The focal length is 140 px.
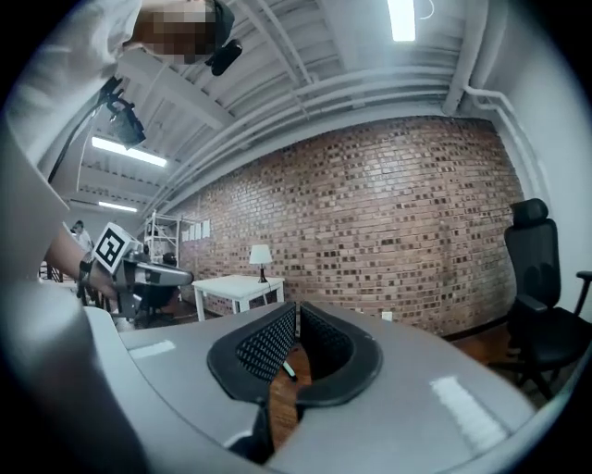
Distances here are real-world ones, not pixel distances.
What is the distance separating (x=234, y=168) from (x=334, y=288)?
2.186 m

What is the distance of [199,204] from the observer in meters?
2.323

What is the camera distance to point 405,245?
1.033 metres

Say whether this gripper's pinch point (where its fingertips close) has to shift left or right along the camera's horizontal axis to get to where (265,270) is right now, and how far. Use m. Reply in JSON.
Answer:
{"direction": "left", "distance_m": 0.395}

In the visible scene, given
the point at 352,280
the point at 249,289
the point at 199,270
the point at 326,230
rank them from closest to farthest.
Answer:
the point at 249,289
the point at 352,280
the point at 326,230
the point at 199,270

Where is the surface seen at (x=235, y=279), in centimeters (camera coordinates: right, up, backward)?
(-72.8, -51.6, -145.9)

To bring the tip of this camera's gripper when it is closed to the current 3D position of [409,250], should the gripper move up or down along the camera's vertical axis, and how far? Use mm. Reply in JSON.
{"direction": "down", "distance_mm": 92}

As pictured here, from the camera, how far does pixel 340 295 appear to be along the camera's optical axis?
121.1cm

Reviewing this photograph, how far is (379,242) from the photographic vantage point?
3.696 feet

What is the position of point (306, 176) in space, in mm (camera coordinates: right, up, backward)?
(79, 633, -1470)

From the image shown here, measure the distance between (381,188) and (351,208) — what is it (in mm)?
349

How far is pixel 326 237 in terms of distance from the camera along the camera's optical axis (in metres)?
1.320

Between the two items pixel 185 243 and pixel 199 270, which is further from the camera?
pixel 185 243

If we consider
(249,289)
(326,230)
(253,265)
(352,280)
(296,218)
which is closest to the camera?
(249,289)

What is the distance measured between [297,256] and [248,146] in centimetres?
180.0

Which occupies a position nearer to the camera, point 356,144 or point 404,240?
point 404,240

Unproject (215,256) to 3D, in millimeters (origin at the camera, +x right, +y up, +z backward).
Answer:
(-1317, -362, -1965)

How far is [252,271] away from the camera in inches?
64.43

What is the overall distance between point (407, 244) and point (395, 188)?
0.521 m

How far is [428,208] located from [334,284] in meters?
1.115

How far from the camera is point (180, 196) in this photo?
2.763 m

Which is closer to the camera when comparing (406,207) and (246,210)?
(406,207)

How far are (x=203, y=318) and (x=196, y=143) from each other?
2690 millimetres

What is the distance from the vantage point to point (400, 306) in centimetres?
98.9

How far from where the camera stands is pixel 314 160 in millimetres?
1452

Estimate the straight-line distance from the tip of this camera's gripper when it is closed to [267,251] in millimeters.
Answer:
1235

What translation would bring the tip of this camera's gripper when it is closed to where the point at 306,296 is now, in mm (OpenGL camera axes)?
(80, -587, -1234)
